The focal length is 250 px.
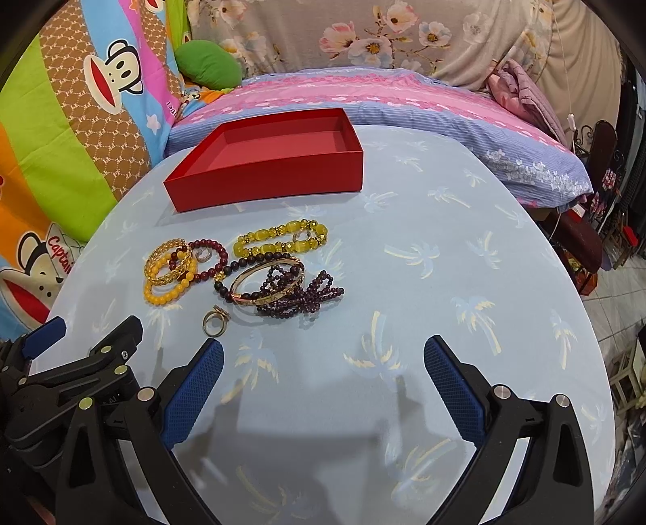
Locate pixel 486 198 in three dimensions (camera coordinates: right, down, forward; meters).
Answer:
(0.213, -0.097, 0.269)

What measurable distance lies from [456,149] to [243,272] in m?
0.422

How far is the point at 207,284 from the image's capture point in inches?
8.06

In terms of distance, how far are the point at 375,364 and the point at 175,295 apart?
173 mm

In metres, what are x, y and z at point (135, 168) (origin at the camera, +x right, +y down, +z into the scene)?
(-0.396, -0.217, 0.382)

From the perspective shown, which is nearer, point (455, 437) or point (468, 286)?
point (455, 437)

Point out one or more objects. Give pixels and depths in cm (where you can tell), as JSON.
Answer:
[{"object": "ring", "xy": [215, 321]}, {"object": "bracelets", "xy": [242, 268]}, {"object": "box", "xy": [266, 161], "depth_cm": 24.1}]

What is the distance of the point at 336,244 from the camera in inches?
8.87

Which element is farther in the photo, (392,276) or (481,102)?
(481,102)

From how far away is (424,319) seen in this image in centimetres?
17.1

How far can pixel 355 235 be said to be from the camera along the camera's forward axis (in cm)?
23.2

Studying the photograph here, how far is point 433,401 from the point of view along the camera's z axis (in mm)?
132

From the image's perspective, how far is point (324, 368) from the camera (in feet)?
0.506

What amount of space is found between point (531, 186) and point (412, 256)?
0.541 m

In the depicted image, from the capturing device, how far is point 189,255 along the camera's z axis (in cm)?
21.3

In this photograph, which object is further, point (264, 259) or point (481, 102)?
point (481, 102)

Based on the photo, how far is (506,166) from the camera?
0.450m

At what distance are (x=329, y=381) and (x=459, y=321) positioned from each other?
0.105m
